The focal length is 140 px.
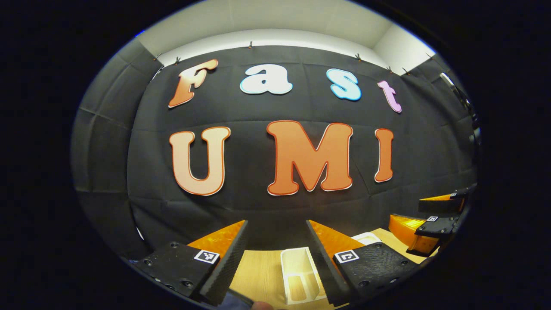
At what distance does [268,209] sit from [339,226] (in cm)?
38.0

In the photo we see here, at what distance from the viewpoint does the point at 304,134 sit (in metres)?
0.527

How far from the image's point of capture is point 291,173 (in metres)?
0.524

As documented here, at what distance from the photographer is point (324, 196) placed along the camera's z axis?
54.5 cm

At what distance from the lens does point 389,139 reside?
53.0cm

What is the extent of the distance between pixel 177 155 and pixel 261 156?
402 millimetres

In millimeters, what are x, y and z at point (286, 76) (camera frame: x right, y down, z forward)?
(56, -431, 540)

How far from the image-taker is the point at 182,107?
0.533 metres

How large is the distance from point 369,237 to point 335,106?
0.651 meters

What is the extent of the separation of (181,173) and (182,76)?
634 millimetres

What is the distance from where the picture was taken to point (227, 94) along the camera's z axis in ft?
1.752

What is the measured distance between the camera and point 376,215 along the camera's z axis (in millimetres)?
563

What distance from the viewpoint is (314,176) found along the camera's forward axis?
0.530m

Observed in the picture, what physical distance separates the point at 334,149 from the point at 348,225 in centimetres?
45.4

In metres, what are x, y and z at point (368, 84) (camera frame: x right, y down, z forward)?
(0.525, -0.473, 0.533)

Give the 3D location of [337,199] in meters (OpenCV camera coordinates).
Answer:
(0.281, 0.207, 0.547)

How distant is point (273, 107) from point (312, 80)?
0.255 metres

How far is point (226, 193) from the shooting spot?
1.756ft
